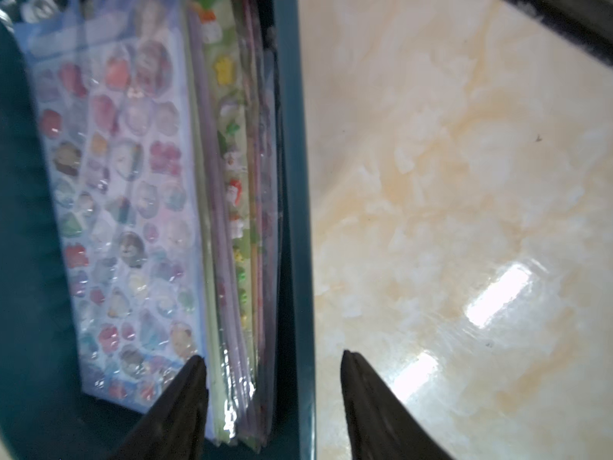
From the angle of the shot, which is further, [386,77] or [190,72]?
[386,77]

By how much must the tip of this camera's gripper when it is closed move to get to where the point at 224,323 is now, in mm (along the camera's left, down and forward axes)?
(29, -7, 26)

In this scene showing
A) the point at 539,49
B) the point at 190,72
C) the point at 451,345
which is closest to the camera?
the point at 190,72

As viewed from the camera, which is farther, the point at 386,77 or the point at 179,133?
the point at 386,77

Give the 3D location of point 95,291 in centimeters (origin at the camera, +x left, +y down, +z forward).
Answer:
(11.6, 3.2, 13.0)

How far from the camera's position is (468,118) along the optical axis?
0.127 metres

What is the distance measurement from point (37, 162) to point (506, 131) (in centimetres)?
23.9

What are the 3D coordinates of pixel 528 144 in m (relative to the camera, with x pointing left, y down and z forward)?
(-0.098, -0.036, 0.127)

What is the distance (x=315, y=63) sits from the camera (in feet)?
0.422

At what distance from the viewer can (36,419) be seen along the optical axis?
0.129m

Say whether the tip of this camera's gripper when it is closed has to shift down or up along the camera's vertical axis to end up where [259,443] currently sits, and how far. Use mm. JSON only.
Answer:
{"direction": "down", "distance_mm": 57}

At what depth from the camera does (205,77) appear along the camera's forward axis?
0.334 ft

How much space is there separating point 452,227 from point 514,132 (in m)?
0.046

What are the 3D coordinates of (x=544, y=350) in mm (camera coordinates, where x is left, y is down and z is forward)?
(-117, 56, 144)

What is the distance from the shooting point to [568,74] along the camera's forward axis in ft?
0.393

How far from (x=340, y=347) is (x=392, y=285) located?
0.156ft

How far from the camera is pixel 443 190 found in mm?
135

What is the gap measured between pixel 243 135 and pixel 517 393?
0.608 ft

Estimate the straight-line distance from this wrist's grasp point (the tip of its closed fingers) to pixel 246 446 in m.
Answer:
0.077

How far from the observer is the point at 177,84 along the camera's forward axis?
9.8 cm

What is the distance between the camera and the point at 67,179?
11.9 centimetres

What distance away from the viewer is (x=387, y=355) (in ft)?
0.511

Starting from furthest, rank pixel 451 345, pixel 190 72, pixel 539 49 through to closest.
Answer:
pixel 451 345 > pixel 539 49 > pixel 190 72

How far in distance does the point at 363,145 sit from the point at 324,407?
0.495 ft

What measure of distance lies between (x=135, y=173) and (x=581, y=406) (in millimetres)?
243

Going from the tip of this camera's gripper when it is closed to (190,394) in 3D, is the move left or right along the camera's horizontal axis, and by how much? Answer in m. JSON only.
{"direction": "left", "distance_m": 0.024}

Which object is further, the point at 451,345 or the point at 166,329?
the point at 451,345
